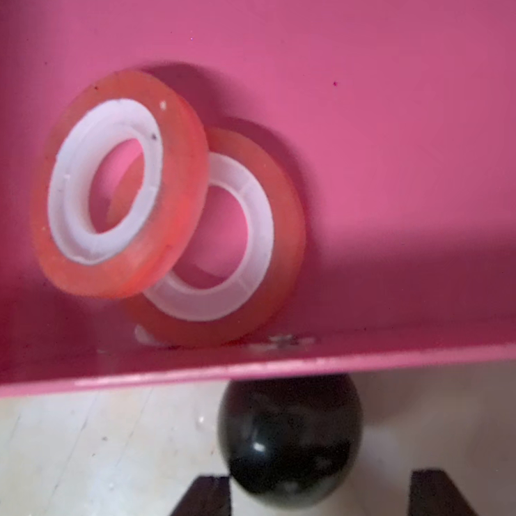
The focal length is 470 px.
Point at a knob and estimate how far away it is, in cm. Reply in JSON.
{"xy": [291, 446], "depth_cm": 9.0}
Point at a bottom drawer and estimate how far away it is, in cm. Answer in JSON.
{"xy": [436, 50], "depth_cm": 11.5}
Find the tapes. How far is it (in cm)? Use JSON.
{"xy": [180, 216], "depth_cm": 11.0}
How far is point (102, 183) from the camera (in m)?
0.13
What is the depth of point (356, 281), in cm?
11.5
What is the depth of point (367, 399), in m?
0.12
